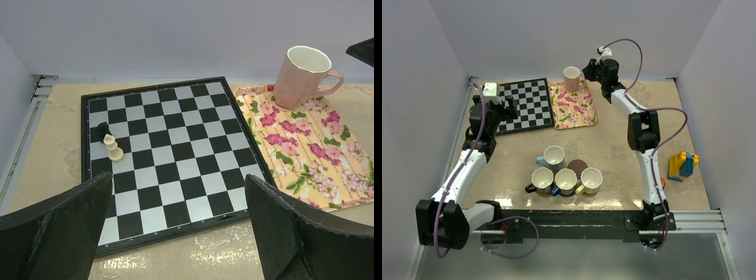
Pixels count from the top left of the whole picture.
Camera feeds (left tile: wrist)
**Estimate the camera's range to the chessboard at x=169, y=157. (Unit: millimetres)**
Somewhere near 404 mm.

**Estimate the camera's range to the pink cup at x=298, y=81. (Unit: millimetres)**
Somewhere near 435 mm.

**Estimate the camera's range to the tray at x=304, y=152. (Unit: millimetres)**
Somewhere near 445 mm.

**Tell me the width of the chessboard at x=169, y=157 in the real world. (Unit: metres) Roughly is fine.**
Roughly 0.31 m.

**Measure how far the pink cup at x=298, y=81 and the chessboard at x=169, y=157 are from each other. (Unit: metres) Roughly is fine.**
Somewhere around 0.28 m.

